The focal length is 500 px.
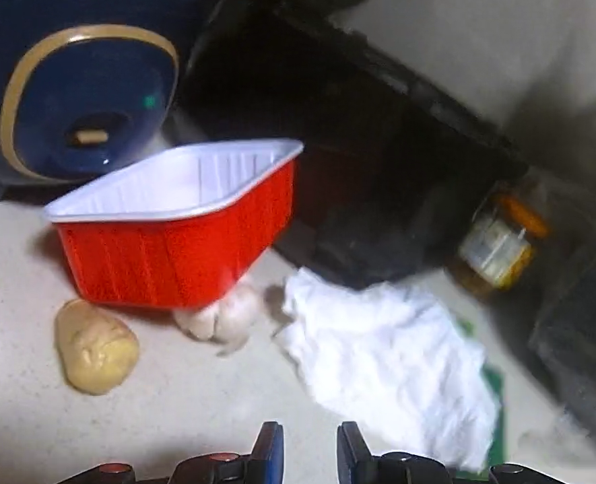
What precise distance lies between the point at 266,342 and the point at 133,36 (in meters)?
0.207

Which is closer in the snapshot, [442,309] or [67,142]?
[67,142]

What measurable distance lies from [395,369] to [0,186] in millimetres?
291

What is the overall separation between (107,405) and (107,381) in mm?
22

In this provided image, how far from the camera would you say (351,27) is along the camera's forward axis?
26.90 inches

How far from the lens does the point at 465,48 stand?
58.5cm

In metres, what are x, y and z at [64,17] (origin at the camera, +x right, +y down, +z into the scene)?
(-0.121, -0.123, 0.227)

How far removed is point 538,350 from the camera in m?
0.438

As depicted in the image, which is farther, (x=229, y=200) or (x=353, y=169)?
(x=353, y=169)

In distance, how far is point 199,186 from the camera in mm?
385

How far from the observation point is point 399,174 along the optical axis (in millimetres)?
352

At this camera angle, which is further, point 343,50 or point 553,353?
point 553,353

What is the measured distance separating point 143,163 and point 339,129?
141 mm

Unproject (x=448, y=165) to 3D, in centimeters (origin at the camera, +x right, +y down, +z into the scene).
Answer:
(10.7, -5.7, 34.9)

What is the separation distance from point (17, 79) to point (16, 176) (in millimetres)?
68

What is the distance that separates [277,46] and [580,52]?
15.06 inches

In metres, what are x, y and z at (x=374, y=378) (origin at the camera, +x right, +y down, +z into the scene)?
(0.050, 0.088, 0.317)

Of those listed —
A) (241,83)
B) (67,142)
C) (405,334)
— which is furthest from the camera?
(241,83)

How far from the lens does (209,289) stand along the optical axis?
9.80 inches

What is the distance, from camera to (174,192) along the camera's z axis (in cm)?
36.9

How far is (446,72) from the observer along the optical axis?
60.5 cm

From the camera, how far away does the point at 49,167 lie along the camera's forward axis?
0.276 meters

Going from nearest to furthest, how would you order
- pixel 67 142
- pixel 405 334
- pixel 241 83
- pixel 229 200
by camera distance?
pixel 229 200 → pixel 67 142 → pixel 405 334 → pixel 241 83
